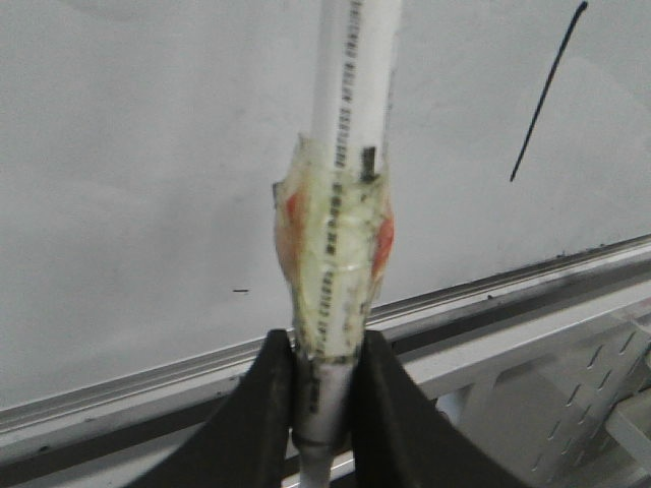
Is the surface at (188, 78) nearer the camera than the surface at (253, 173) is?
yes

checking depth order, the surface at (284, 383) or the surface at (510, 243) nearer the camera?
surface at (284, 383)

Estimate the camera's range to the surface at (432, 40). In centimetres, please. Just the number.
16

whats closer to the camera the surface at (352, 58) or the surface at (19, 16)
surface at (352, 58)

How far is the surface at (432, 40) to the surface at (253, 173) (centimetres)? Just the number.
7

